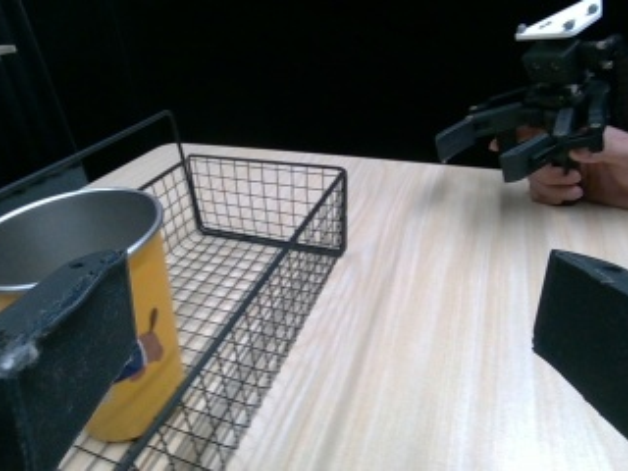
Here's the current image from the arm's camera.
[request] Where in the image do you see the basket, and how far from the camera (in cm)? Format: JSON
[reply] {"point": [273, 201], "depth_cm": 46.3}
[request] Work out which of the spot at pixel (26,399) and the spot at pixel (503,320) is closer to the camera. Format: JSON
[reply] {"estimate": "spot at pixel (26,399)"}
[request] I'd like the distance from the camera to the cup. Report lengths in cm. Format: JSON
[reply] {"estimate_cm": 21.5}
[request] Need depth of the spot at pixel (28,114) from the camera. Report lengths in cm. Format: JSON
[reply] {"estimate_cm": 207.5}
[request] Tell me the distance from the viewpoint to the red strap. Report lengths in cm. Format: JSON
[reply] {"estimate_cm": null}
